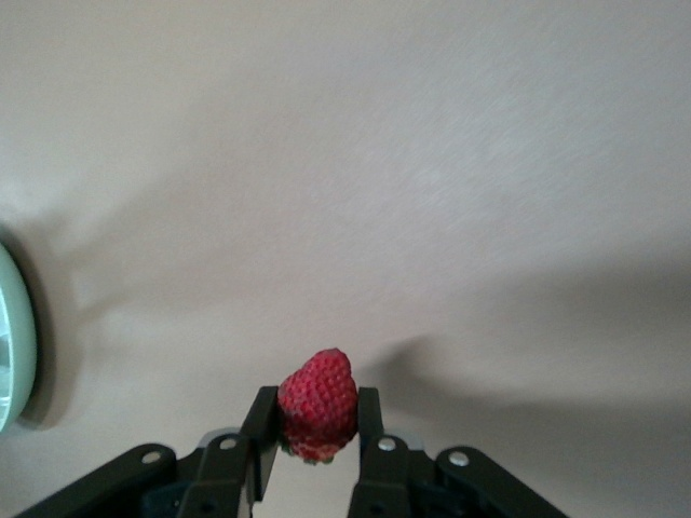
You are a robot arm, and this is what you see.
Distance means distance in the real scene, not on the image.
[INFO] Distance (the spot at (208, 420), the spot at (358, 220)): 15.6 cm.
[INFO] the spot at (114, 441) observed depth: 29.8 cm.
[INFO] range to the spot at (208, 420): 25.0 cm.
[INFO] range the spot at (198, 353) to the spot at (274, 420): 12.1 cm.
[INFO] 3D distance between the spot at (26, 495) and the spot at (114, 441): 16.1 cm.
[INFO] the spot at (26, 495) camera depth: 37.1 cm.
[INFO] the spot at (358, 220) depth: 19.1 cm.
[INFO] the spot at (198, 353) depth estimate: 24.9 cm.
